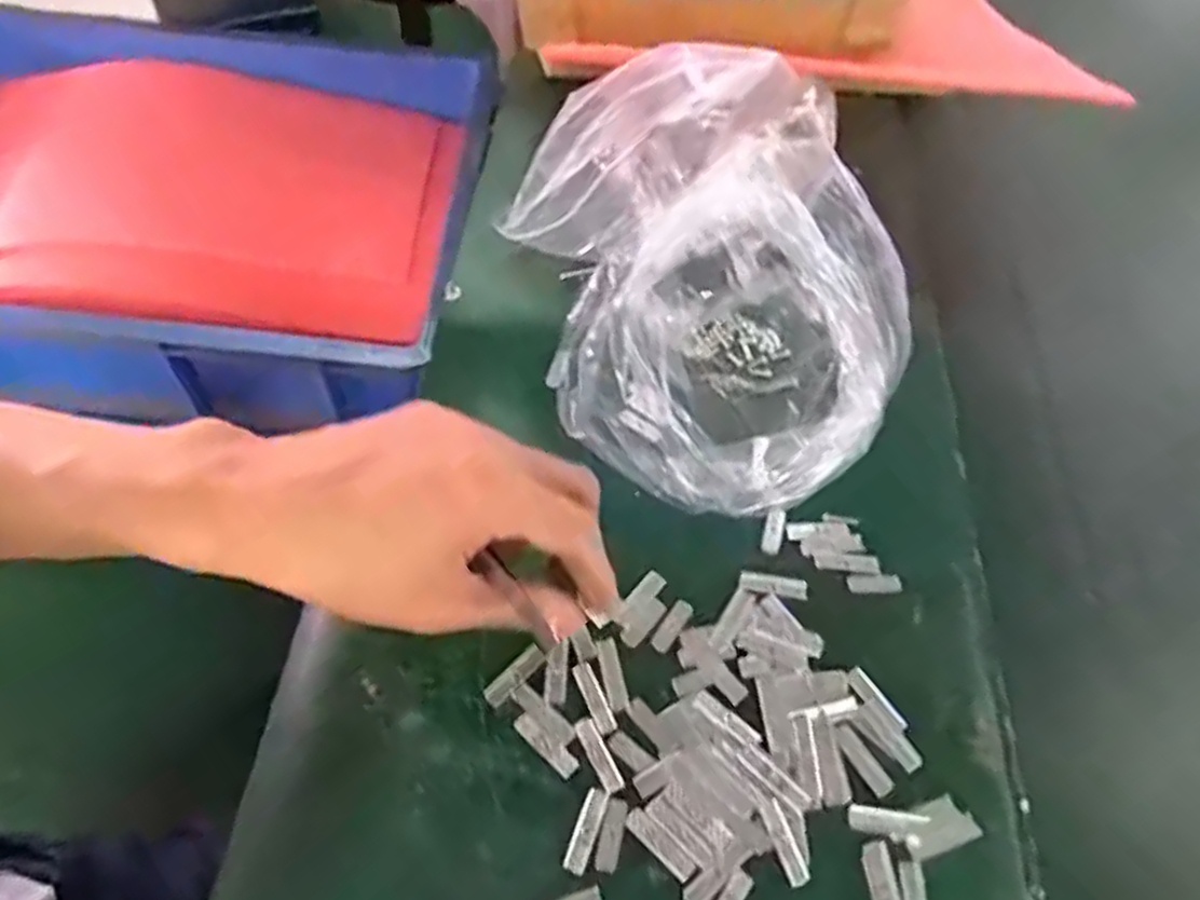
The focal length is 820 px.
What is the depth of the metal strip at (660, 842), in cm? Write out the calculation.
Opposite edges: (630, 811), (693, 874)
Actual span ≈ 3.4 cm
Apparent span = √((693 - 630)² + (874 - 811)²) = 89 px
Distance from the camera = focal length · actual span / apparent span = 820 · 3.4 / 89 = 31.3 cm
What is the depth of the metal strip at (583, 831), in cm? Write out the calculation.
Opposite edges: (601, 788), (571, 873)
Actual span ≈ 3.4 cm
Apparent span = √((601 - 571)² + (873 - 788)²) = 90 px
Distance from the camera = focal length · actual span / apparent span = 820 · 3.4 / 90 = 31.0 cm
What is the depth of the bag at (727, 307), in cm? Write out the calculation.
Opposite edges: (704, 44), (704, 512)
Actual span ≈ 23.1 cm
Apparent span = 512 - 44 = 468 px
Distance from the camera = focal length · actual span / apparent span = 820 · 23.1 / 468 = 40.5 cm
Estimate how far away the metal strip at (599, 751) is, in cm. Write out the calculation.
Opposite edges: (580, 720), (618, 791)
Actual span ≈ 3.2 cm
Apparent span = √((618 - 580)² + (791 - 720)²) = 81 px
Distance from the camera = focal length · actual span / apparent span = 820 · 3.2 / 81 = 32.4 cm
